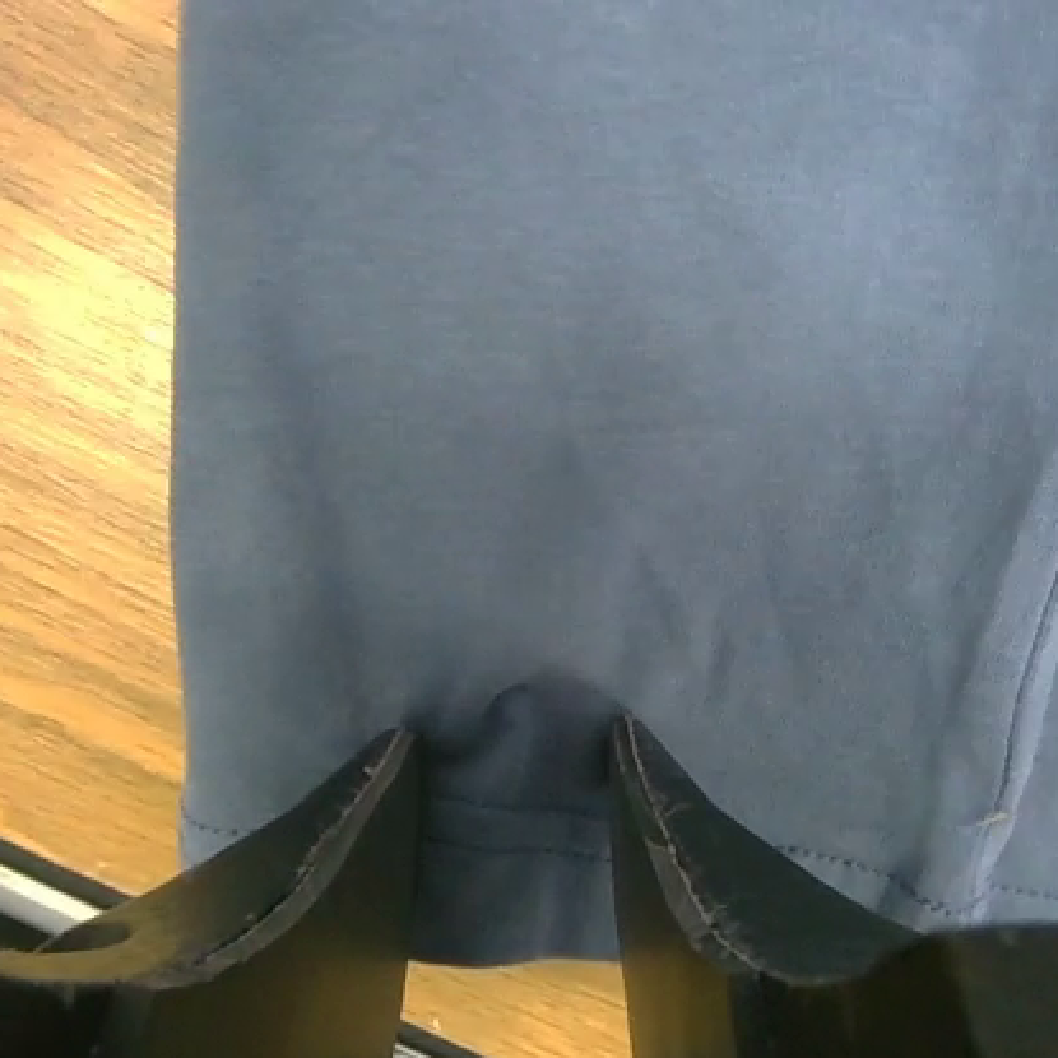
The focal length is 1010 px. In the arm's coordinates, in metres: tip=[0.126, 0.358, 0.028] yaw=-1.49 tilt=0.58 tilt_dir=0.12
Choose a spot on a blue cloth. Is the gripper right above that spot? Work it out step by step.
Blue cloth: at (697, 332)
Where the gripper would land: (513, 745)
Offset right in the image ≈ 0.026 m
Offset up in the image ≈ 0.059 m
Image right, in the arm's axes = (cos(yaw), sin(yaw)) = (cos(-1.49), sin(-1.49)) = (0.081, -0.997)
Image up, in the arm's axes = (-sin(yaw), cos(yaw)) = (0.997, 0.081)
Move = offset right × image right + offset up × image up = 0.026 × (0.081, -0.997) + 0.059 × (0.997, 0.081) = (0.061, -0.021) m
Target = tip + move = (0.126, 0.358) + (0.061, -0.021) = (0.187, 0.337) m
Length of the move = √(0.061² + (-0.021)²) = 0.065 m
Lined up (within 0.02 m)? 0.065 ≥ 0.02, so no
